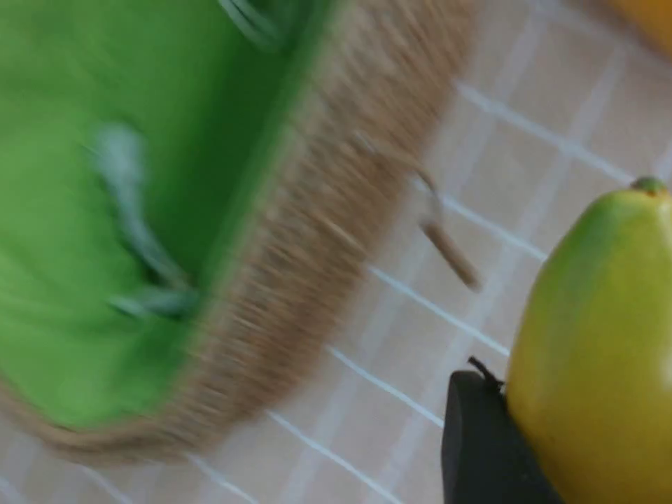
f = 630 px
Please tell me the depth of the point at column 91, row 262 as seen from the camera. Use cm. Answer: ~29.7 cm
Does the camera see the point at column 406, row 443 at a greater distance than the point at column 411, row 63? Answer: Yes
Depth estimate for the point at column 383, row 326, please. Use cm. Answer: ~32.7 cm
